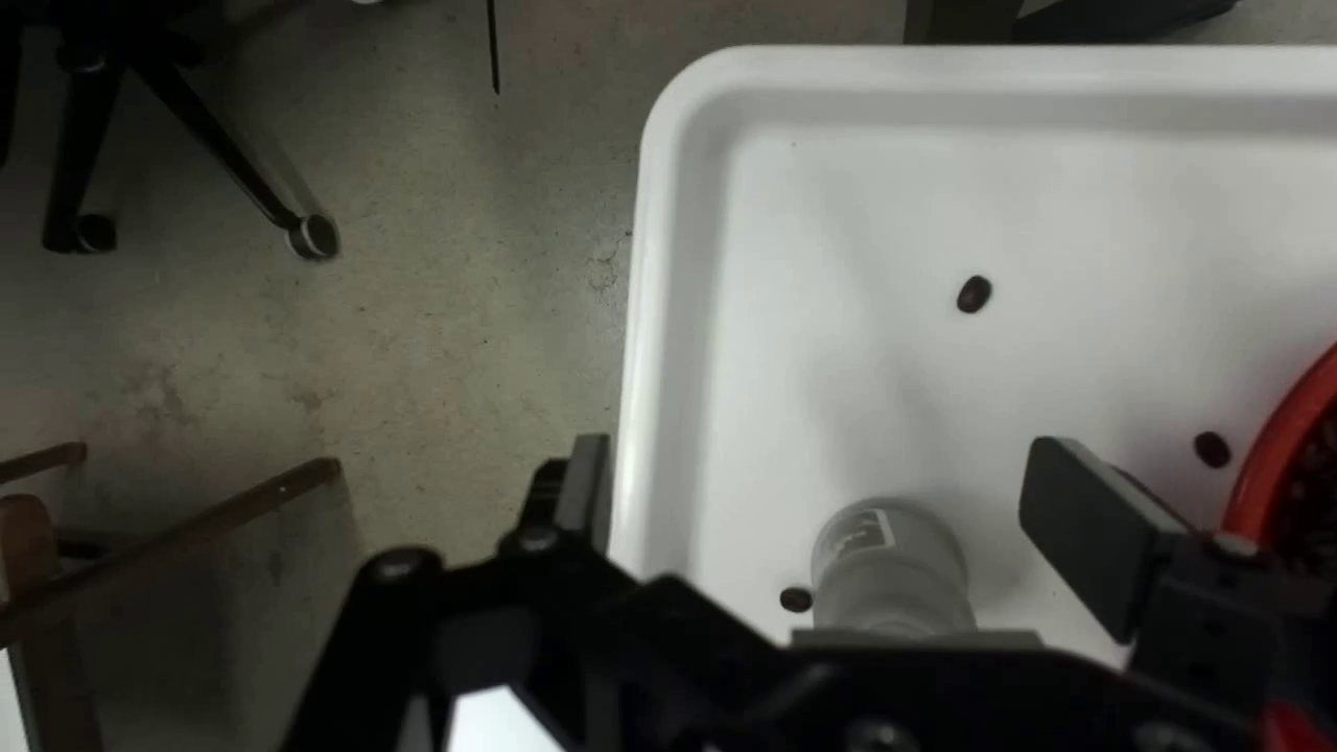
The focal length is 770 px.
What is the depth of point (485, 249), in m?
1.082
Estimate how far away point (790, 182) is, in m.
0.236
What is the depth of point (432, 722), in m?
0.086
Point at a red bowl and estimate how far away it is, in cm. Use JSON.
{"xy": [1256, 497], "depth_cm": 16.0}
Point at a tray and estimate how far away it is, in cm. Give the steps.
Position in the image: (1107, 175)
Endpoints: (966, 550), (999, 48)
Apparent span = √((999 - 966)² + (550 - 48)²) = 503 px
True span ≈ 14.1 cm
Distance from the camera = focal length × true span / apparent span = 770 × 14.1 / 503 = 21.6 cm
